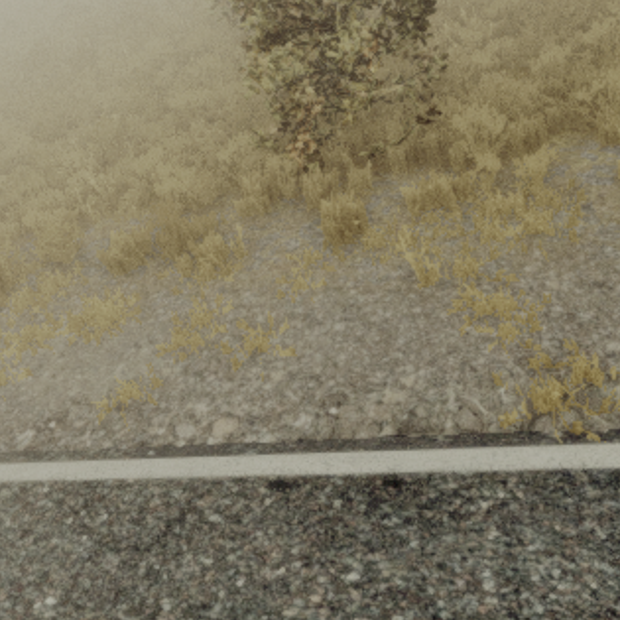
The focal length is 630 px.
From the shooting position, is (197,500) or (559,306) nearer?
(197,500)

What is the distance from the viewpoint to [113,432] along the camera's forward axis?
499 cm

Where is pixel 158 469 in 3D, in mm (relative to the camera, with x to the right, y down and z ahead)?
(-1068, 1068, 4476)

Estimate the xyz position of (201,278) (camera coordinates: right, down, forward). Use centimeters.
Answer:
(-109, -33, 618)

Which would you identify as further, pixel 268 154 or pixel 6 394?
pixel 268 154

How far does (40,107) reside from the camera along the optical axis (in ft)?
35.7

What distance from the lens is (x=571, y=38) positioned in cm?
787

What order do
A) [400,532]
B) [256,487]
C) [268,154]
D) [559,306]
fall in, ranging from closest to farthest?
[400,532] < [256,487] < [559,306] < [268,154]

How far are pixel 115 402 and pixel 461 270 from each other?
304 centimetres

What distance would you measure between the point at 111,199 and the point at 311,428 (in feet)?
16.6

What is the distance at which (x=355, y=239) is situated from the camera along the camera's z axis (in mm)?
6047

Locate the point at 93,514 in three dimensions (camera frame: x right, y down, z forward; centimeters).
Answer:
(-146, 133, 430)

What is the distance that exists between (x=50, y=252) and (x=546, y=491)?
5392mm

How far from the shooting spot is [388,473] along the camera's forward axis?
4096 millimetres

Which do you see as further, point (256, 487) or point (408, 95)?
point (408, 95)

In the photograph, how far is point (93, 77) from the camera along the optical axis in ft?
37.7

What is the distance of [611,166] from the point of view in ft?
19.9

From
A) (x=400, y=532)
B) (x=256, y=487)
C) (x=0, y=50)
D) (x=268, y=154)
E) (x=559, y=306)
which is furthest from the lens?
(x=0, y=50)

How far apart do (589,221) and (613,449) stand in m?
2.34

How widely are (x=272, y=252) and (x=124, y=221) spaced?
231cm

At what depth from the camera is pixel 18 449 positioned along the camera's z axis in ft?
16.7

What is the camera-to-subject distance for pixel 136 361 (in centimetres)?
557

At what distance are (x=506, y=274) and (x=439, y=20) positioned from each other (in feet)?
19.2
